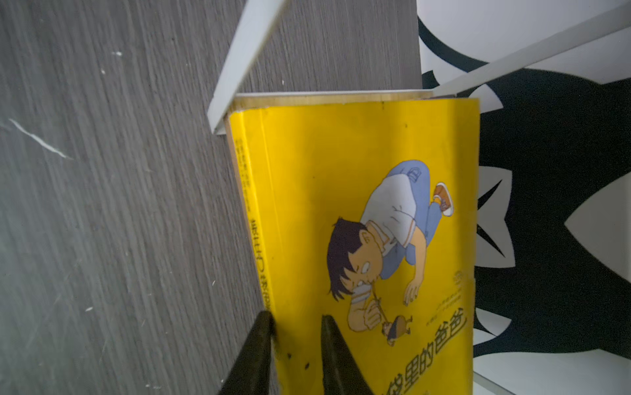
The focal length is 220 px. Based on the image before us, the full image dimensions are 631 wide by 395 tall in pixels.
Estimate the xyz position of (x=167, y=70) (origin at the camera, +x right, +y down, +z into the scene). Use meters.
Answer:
(-0.081, -0.074, 0.134)

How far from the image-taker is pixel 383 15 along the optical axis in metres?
0.229

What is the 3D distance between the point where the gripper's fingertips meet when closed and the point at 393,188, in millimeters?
77

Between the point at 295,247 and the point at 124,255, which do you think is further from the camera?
the point at 124,255

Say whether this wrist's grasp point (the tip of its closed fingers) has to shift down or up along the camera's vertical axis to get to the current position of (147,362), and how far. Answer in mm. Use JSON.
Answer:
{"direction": "down", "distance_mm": 41}

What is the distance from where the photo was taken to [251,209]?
8.4 cm

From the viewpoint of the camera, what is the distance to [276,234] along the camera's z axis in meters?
0.087

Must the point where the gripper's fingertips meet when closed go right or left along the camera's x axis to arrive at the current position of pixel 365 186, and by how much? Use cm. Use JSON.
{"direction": "right", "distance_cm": 3.1}

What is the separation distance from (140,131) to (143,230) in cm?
5.4

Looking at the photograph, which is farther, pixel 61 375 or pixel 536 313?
pixel 536 313

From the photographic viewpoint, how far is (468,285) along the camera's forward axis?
6.19 inches

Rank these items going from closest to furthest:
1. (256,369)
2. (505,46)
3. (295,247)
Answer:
(256,369)
(295,247)
(505,46)

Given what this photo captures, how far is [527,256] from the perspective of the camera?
0.815ft

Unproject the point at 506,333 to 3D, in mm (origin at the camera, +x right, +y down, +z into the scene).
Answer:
(258, 157, 278)

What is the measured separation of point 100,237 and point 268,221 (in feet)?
0.340

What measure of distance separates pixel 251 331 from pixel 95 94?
0.139 metres

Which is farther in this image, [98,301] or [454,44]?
[454,44]

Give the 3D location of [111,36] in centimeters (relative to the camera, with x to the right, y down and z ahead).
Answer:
(-10.4, -8.4, 12.1)

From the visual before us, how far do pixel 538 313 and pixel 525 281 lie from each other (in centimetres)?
3.5

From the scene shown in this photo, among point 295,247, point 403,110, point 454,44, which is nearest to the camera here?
point 295,247

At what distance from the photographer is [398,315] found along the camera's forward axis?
0.124 meters

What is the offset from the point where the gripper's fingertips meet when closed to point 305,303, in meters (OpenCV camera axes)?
(0.003, -0.009, 0.000)

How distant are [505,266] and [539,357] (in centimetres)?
10.1

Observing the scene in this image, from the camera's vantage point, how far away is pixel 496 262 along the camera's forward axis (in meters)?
0.273

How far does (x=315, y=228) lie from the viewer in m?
0.095

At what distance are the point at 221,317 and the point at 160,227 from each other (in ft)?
0.231

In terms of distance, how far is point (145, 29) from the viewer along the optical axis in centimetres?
12.8
